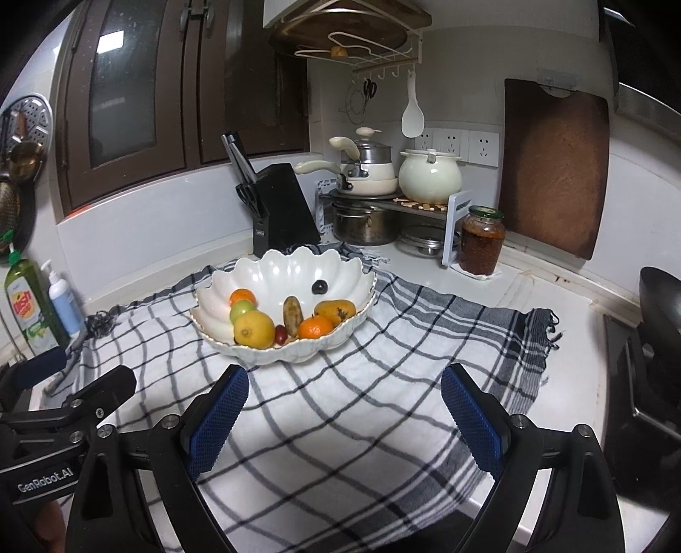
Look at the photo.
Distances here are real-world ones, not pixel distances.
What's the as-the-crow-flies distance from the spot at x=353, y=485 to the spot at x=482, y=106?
785mm
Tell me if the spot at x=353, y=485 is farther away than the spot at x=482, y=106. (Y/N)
N
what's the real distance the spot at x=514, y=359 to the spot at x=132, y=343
632mm
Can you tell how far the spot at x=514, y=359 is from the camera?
311mm
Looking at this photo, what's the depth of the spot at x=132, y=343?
357mm
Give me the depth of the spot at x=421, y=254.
655mm
